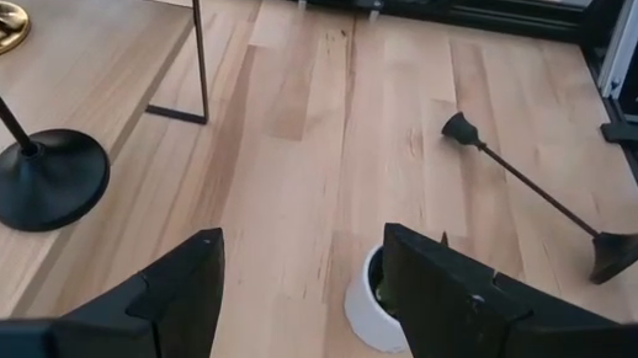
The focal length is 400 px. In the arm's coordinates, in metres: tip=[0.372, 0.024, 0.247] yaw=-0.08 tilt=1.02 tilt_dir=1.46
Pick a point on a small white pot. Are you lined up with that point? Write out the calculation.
Small white pot: at (375, 326)
Going straight down, the gripper lands: below the picture
Gap right in the picture ≈ 0.078 m
Gap up in the picture ≈ 0.043 m
Picture right, in the arm's axes = (cos(yaw), sin(yaw)) = (cos(-0.08), sin(-0.08)) = (0.997, -0.080)
Picture up, in the arm's axes = (-sin(yaw), cos(yaw)) = (0.080, 0.997)
Move = gap right × picture right + gap up × picture up = 0.078 × (0.997, -0.080) + 0.043 × (0.080, 0.997) = (0.081, 0.037) m
New position = tip + move = (0.372, 0.024) + (0.081, 0.037) = (0.453, 0.061) m
Distance to move = √(0.081² + 0.037²) = 0.089 m
Lined up (within 0.02 m)? 0.089 ≥ 0.02, so no
